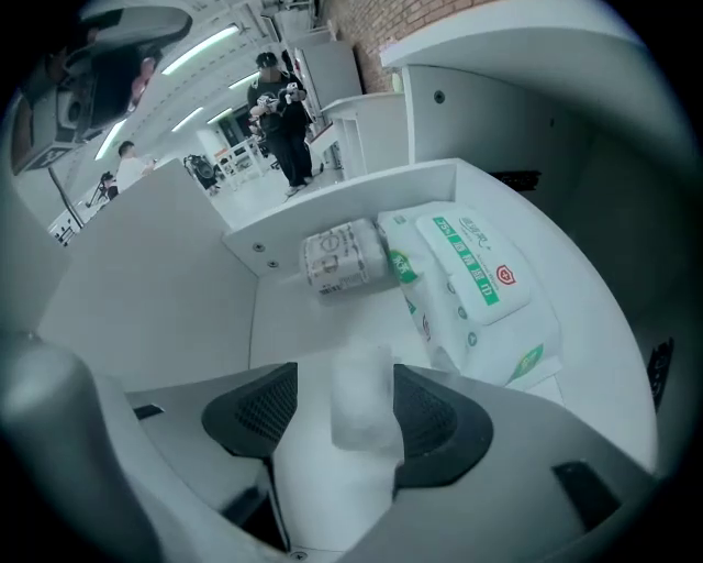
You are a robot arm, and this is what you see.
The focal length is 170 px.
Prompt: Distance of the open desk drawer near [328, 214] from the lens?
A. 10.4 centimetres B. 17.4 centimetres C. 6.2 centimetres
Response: B

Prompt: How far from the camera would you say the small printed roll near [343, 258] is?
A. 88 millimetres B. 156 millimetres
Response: B

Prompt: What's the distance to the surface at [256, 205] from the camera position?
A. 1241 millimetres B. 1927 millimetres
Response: B

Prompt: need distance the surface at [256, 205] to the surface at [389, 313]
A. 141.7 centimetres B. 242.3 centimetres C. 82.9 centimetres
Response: B

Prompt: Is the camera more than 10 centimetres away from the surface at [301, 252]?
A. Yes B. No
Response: A

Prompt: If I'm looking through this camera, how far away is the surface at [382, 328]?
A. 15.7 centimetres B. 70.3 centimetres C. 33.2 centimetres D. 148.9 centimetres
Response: A

